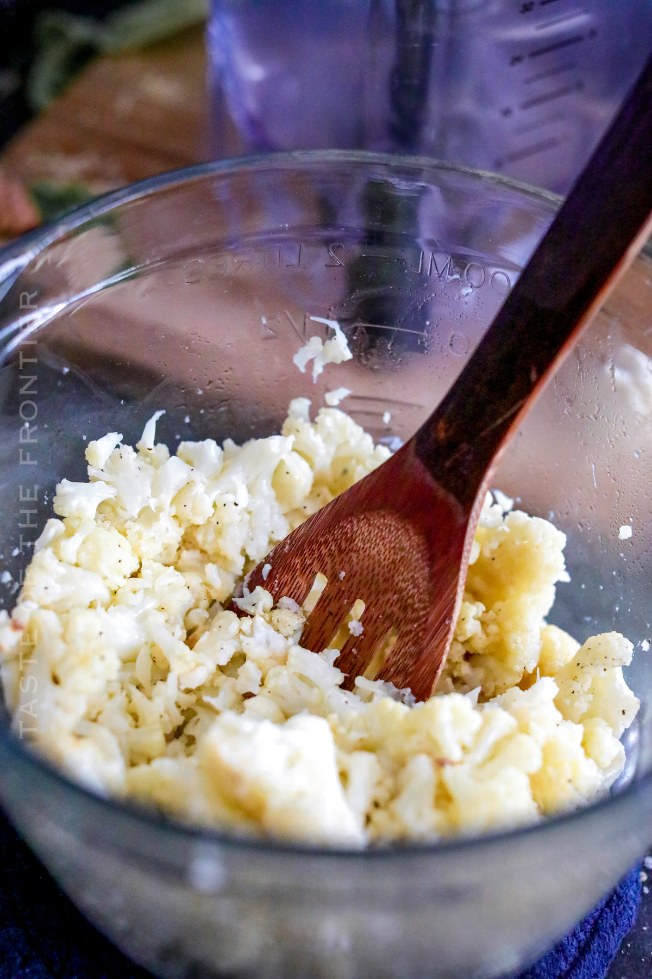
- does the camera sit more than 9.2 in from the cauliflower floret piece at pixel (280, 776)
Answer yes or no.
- yes
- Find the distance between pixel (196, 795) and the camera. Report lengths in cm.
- 35.6 cm from the camera.
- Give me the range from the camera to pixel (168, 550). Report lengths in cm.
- That's 43.8 cm.
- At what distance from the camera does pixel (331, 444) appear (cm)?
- Pixel (331, 444) sits about 46.5 cm away.
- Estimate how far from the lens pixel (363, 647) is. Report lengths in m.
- I'd say 0.426 m.
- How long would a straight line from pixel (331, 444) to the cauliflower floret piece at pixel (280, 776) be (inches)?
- Close to 5.7 in.
